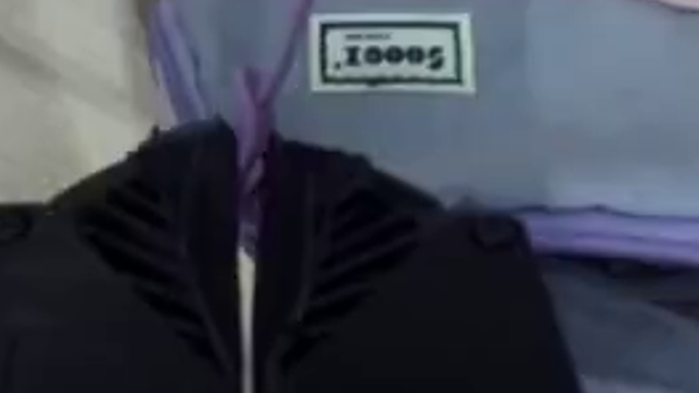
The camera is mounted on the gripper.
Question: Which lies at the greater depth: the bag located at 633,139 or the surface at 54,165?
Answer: the surface at 54,165

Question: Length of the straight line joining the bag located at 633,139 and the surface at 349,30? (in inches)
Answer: 2.8in

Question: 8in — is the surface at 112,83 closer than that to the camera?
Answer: no

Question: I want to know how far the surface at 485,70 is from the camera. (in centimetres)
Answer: 23.2cm

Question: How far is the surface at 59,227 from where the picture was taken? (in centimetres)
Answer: 16.3cm

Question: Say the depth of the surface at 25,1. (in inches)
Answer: 10.8in

